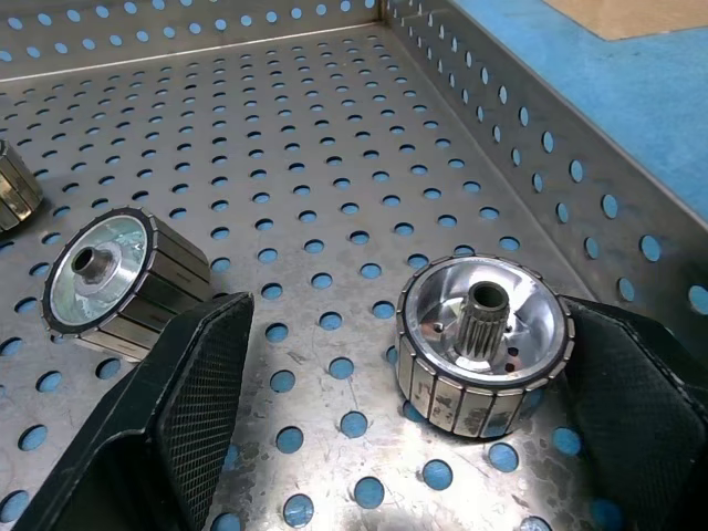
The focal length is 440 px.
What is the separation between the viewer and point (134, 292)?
9.5 cm

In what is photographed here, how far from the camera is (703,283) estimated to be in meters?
0.087

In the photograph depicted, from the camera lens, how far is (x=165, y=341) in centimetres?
7.5

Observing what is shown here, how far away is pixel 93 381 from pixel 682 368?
124mm

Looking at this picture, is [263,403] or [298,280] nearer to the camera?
[263,403]

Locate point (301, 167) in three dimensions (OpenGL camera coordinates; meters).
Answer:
(-0.018, 0.039, -0.167)

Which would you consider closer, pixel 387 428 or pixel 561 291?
pixel 387 428

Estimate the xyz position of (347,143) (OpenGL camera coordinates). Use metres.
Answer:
(0.000, 0.049, -0.171)

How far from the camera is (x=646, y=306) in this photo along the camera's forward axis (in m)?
0.101

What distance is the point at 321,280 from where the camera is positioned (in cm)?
12.8

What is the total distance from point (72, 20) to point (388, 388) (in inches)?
10.33

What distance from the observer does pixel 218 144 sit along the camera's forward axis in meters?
0.182

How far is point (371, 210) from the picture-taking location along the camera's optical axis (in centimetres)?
14.4

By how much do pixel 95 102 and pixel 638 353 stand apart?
0.811 ft

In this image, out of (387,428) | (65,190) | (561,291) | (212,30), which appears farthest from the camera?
(212,30)

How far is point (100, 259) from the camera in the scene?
100 mm

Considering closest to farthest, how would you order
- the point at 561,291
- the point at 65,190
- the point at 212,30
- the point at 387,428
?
1. the point at 387,428
2. the point at 561,291
3. the point at 65,190
4. the point at 212,30

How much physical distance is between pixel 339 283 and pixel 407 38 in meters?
0.163

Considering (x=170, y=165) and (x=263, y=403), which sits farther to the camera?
(x=170, y=165)

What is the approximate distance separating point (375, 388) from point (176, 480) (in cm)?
5.1

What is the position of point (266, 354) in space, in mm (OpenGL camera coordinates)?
(-21, -22, -111)

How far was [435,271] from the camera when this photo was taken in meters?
0.098

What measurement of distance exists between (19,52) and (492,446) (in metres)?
0.300
